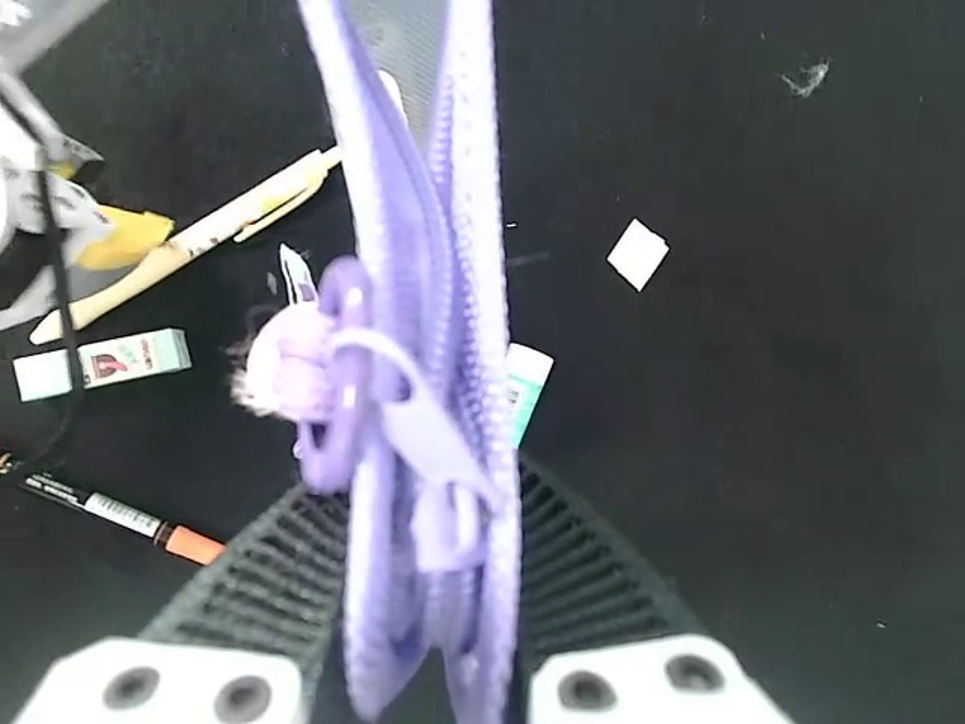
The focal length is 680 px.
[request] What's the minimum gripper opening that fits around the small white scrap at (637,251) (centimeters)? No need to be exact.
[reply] 2
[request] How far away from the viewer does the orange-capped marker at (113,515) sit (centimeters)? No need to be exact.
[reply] 28
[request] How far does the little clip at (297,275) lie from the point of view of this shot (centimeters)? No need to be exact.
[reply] 29
